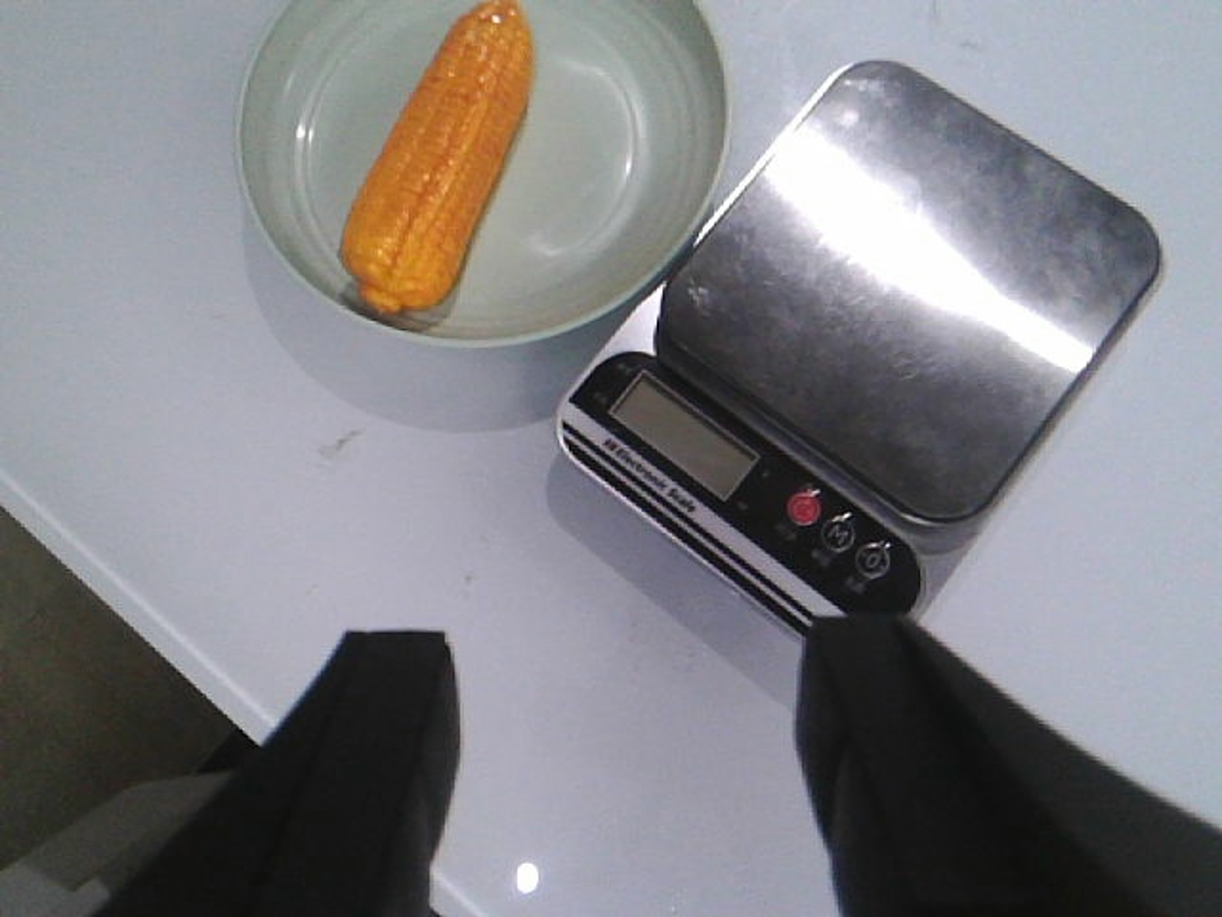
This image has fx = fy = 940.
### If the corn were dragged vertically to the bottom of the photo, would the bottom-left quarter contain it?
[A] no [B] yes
[B]

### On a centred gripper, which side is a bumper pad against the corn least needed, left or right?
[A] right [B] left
[A]

